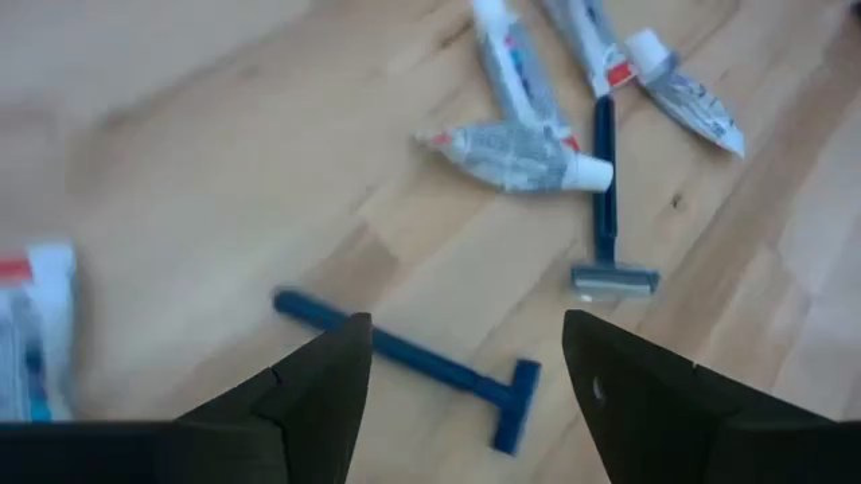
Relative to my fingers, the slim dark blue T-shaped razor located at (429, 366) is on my left.
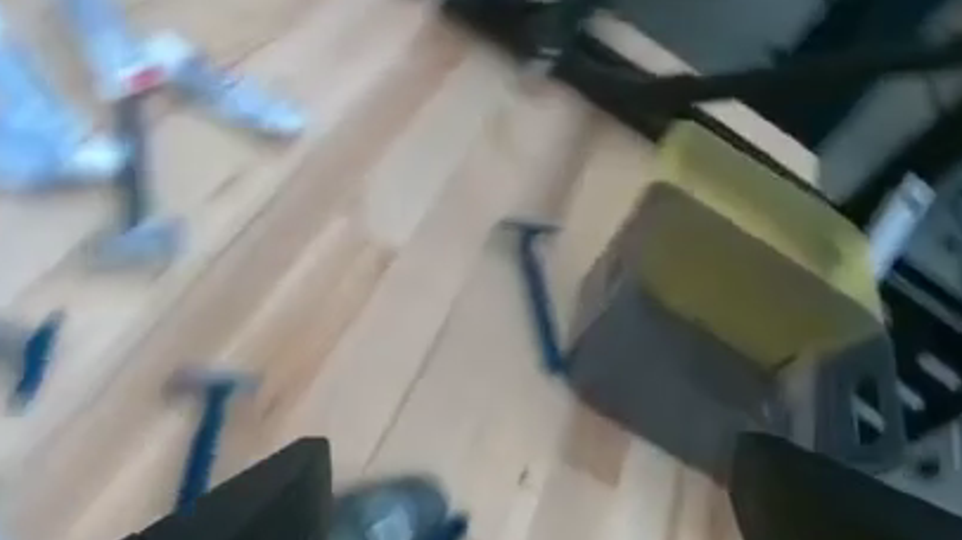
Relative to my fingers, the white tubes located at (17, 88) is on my left.
